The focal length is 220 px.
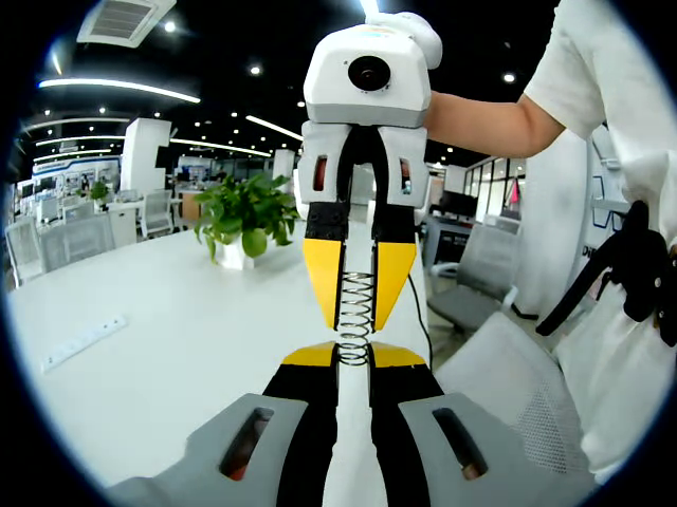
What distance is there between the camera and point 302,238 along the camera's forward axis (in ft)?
3.677

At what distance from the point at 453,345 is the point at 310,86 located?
5.078ft

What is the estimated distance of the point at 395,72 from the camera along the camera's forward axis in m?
0.090

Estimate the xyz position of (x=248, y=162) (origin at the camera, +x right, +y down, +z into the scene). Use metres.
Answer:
(-2.735, -2.354, 5.441)

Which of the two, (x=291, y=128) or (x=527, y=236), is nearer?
(x=527, y=236)

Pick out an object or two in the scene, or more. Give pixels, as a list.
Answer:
- spring (354,318)

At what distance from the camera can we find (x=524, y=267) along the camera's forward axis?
72.79 inches

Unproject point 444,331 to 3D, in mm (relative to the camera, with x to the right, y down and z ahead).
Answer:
(696, 598, 1403)

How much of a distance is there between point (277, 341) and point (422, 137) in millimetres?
388

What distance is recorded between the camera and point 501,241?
4.548 ft

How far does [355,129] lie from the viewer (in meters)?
0.131

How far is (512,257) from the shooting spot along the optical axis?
4.340 feet

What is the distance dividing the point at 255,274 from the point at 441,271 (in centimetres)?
118.2

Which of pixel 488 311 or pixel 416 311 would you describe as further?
pixel 488 311

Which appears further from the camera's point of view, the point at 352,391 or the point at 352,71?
the point at 352,391

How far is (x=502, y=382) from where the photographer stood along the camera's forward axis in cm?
18.9

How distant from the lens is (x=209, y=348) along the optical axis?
0.310 meters

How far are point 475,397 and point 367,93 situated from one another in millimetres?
346
